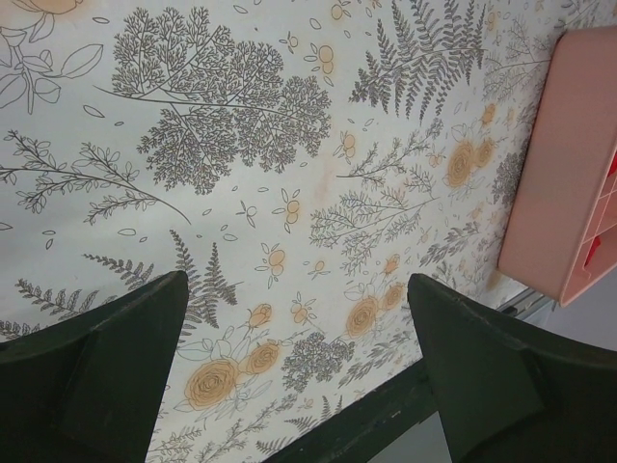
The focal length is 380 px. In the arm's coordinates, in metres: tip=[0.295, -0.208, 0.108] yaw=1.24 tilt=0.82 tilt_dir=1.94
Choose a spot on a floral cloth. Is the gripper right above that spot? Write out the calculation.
Floral cloth: pixel (299, 153)
Going straight down, the gripper lands at: (199, 219)
Error right in the picture ≈ 0.069 m
Error up in the picture ≈ 0.029 m
Picture right, in the arm's axes = (cos(yaw), sin(yaw)) = (cos(1.24), sin(1.24)) = (0.325, 0.946)
Picture up, in the arm's axes = (-sin(yaw), cos(yaw)) = (-0.946, 0.325)
Move = error right × picture right + error up × picture up = 0.069 × (0.325, 0.946) + 0.029 × (-0.946, 0.325) = (-0.005, 0.075) m
Target = tip + move = (0.295, -0.208) + (-0.005, 0.075) = (0.290, -0.133) m
Distance to move = √((-0.005)² + 0.075²) = 0.075 m
Lined up (within 0.02 m)? 0.075 ≥ 0.02, so no
